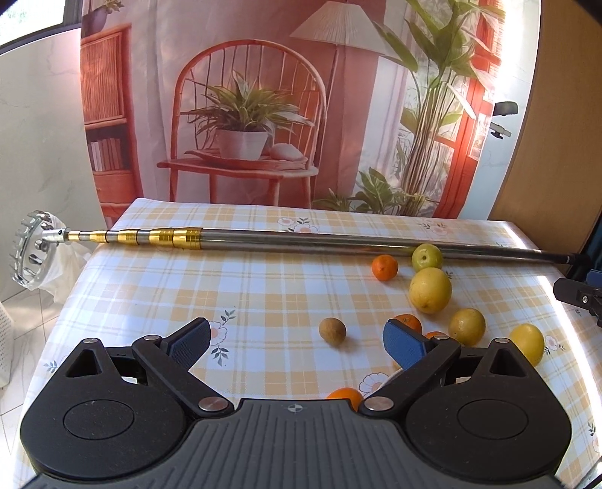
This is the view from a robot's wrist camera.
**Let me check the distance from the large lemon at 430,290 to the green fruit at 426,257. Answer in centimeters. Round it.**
approximately 8 centimeters

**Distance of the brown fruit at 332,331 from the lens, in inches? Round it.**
approximately 11 inches

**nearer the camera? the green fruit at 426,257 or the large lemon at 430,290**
the large lemon

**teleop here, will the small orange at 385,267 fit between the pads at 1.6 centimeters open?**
no

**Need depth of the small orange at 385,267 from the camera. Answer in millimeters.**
approximately 354 millimeters

